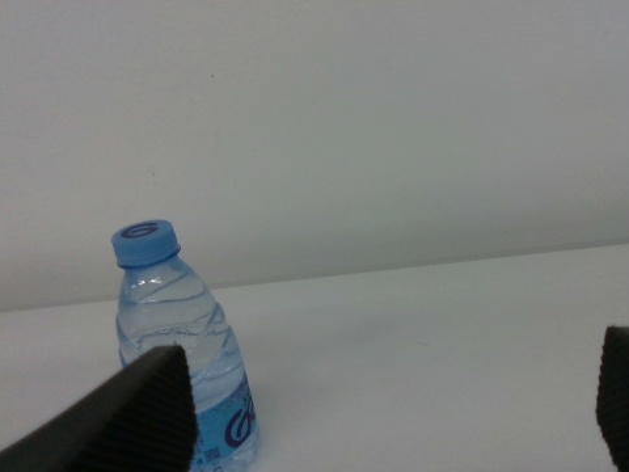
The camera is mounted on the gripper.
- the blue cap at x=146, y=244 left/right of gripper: Left
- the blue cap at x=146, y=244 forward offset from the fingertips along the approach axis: 0.202m
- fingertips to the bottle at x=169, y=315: 0.236m
